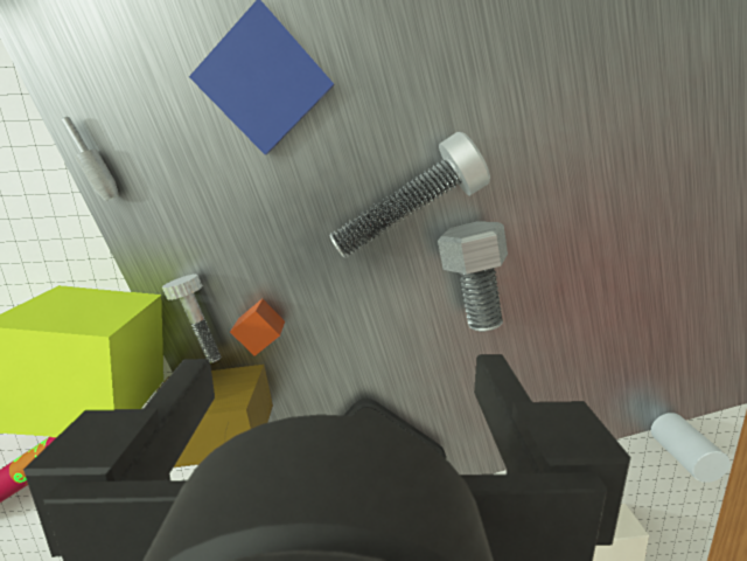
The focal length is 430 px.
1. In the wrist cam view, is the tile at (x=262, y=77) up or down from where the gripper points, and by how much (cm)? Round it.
11 centimeters up in the wrist view.
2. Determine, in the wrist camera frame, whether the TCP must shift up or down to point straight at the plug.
Should be up.
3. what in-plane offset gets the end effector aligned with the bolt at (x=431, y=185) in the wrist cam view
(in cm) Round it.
4 centimeters to the right and 6 centimeters up should do it.
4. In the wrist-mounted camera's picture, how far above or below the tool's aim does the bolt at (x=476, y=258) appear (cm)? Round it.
Roughly 3 centimeters up.
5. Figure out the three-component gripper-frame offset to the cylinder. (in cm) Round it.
It's 21 centimeters to the right, 9 centimeters down and 7 centimeters forward.
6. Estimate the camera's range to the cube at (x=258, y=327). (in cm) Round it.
The cube at (x=258, y=327) sits about 24 centimeters away.
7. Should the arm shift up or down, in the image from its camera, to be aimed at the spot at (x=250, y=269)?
Camera frame says up.
